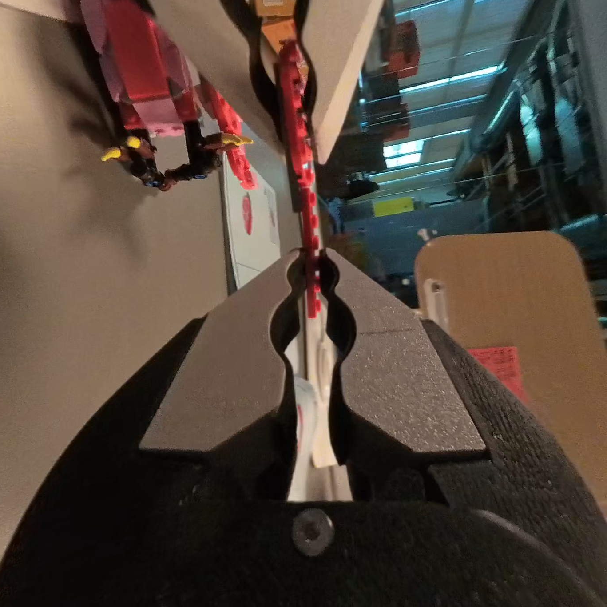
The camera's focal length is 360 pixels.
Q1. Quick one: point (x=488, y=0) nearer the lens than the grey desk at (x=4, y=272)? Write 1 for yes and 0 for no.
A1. 0

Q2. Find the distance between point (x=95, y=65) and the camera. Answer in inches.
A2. 5.8

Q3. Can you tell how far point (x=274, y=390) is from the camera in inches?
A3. 3.0

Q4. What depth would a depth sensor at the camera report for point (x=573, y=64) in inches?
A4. 118.7

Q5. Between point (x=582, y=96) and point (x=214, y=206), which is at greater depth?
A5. point (x=582, y=96)

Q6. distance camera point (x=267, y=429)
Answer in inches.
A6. 2.8

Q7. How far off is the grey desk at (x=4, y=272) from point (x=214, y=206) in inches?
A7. 5.9

